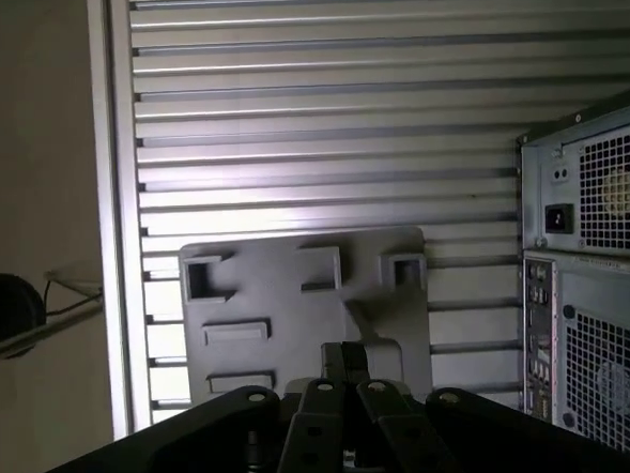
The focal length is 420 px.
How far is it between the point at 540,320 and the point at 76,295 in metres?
1.153

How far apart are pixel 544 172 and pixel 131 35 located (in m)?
0.377

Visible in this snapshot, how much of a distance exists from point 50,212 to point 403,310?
3.620 ft

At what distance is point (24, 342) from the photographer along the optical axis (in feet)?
1.816

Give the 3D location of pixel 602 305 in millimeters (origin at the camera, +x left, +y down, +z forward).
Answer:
(-189, 45, 277)

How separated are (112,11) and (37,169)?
95.1 cm

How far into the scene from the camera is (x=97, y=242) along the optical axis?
1.131 meters

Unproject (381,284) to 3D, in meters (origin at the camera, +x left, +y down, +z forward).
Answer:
(-0.058, 0.042, 0.374)

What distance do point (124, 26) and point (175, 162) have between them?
126 mm

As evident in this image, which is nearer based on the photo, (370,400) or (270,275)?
(370,400)

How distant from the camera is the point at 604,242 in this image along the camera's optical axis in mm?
291

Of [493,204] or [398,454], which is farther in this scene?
[493,204]

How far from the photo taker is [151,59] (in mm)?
370

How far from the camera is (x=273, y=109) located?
37.3 centimetres

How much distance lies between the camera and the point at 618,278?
0.861 feet

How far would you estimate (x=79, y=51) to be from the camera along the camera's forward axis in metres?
1.111

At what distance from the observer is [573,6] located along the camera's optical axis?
0.372 meters

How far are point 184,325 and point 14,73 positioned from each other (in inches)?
44.88

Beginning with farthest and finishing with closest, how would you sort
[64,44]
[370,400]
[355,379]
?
[64,44] → [355,379] → [370,400]

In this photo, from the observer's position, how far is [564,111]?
376 millimetres

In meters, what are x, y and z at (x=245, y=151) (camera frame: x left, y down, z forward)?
(0.062, -0.075, 0.374)

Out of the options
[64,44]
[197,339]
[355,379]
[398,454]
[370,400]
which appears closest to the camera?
[398,454]

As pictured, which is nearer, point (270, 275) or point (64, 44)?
point (270, 275)
